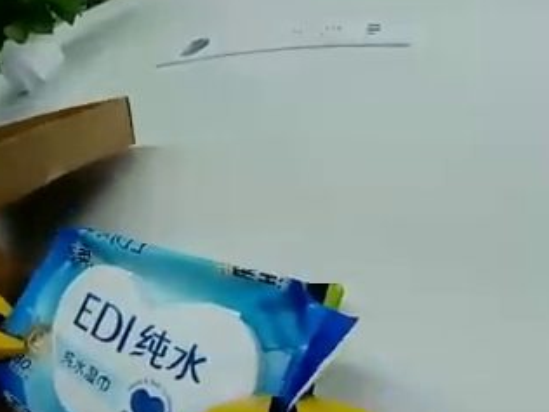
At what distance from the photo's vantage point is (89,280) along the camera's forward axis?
0.532ft

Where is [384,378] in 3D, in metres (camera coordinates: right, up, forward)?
(0.045, -0.070, 0.134)

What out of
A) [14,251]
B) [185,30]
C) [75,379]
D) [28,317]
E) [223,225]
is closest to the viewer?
[75,379]

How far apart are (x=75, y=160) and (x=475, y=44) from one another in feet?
1.100

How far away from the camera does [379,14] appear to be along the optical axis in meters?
0.341

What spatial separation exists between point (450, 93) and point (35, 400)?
0.315 m

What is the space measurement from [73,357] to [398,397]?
14.4 cm

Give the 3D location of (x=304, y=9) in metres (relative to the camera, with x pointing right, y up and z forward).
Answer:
(0.035, 0.239, 0.397)

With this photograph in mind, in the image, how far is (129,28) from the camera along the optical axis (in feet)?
1.996

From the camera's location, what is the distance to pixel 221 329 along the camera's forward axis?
5.05 inches

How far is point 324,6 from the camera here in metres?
0.393

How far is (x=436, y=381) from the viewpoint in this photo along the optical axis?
4.94 inches

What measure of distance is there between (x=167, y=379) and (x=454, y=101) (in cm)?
23.9

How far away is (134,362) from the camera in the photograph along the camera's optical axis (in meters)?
0.131

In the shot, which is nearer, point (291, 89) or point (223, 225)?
point (223, 225)

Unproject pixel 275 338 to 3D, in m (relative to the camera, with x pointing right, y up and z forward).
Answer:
(0.000, -0.046, 0.122)

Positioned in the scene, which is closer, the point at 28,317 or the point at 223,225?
the point at 28,317

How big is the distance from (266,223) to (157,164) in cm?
12.0

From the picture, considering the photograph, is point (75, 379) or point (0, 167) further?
point (0, 167)

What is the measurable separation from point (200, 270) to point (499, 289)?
0.437 feet

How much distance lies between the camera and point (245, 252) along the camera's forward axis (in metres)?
0.195

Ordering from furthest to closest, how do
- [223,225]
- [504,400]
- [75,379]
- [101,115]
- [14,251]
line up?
[14,251]
[101,115]
[223,225]
[75,379]
[504,400]

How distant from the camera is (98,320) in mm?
147
